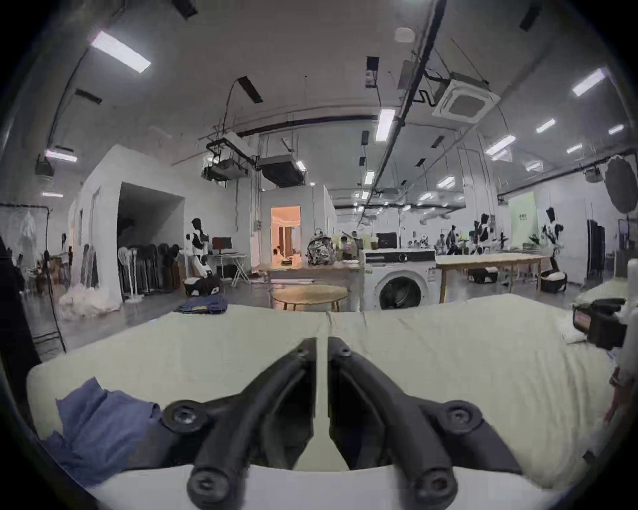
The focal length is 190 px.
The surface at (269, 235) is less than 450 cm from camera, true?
no
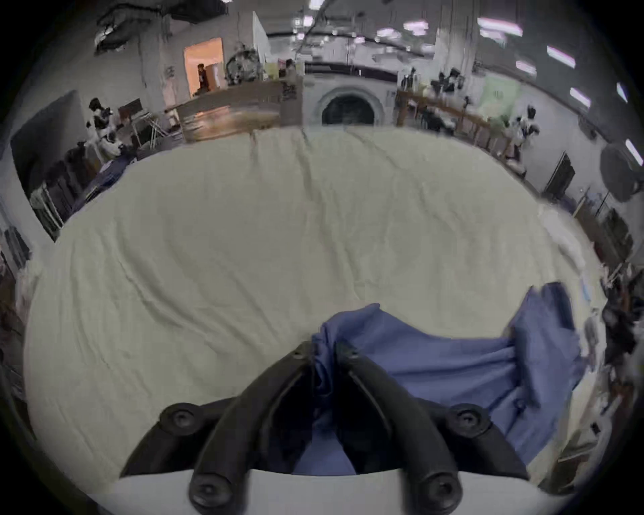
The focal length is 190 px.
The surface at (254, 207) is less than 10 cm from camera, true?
no
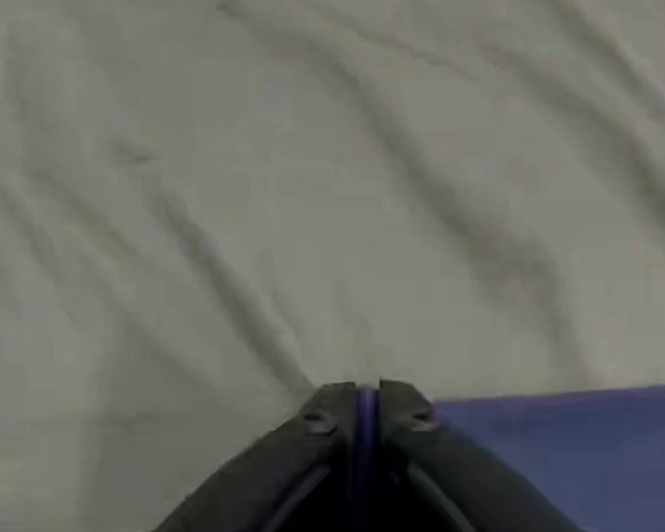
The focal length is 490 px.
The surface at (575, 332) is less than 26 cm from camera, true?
yes
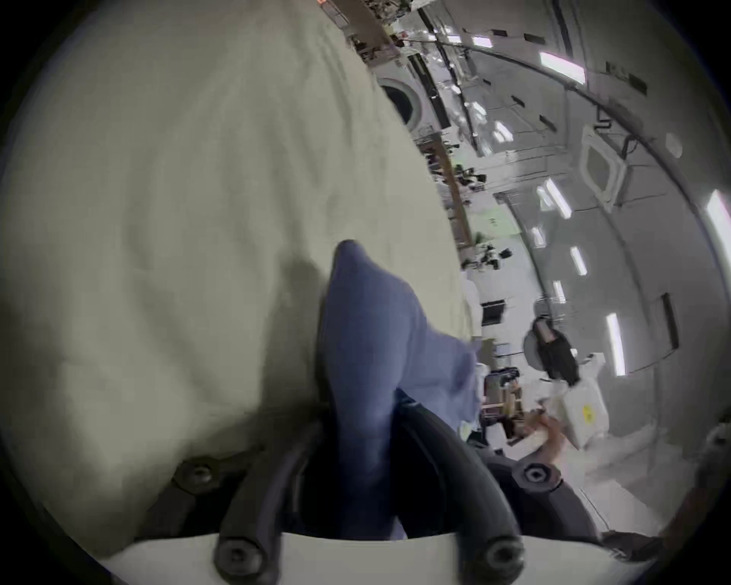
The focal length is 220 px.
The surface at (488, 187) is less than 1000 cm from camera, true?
yes
